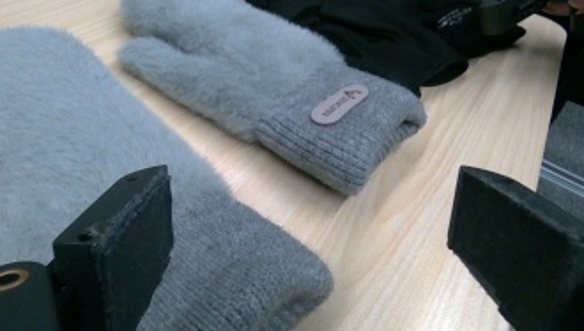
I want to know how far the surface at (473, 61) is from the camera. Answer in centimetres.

31.8 cm, roughly.

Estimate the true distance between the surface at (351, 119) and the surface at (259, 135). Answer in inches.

About 1.9 in, straight-line.

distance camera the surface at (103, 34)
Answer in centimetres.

Maybe 26.3 cm.

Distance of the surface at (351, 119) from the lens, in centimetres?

That's 18.8 cm.

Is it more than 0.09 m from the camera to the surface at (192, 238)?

Yes

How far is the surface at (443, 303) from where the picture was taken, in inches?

That's 6.7 in.

